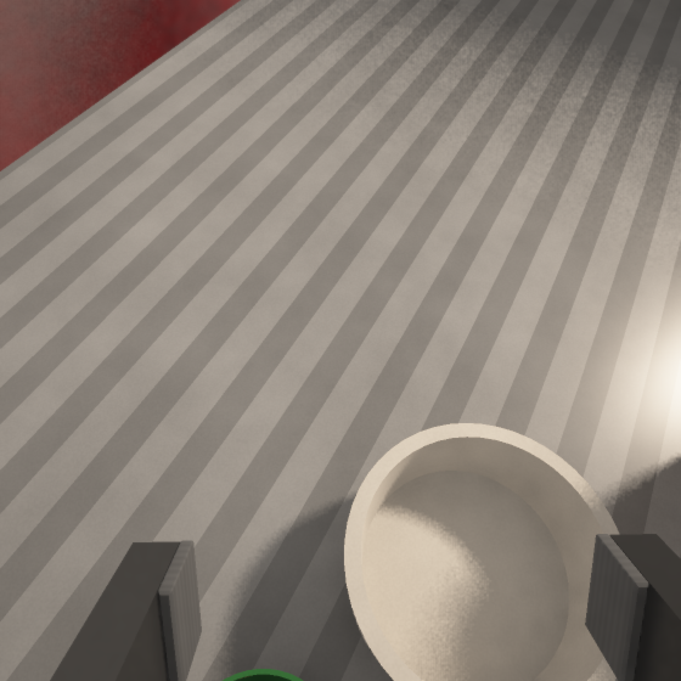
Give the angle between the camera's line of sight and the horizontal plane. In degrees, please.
Approx. 57 degrees
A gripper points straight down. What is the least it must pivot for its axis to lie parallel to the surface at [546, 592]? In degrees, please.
Approx. 90 degrees
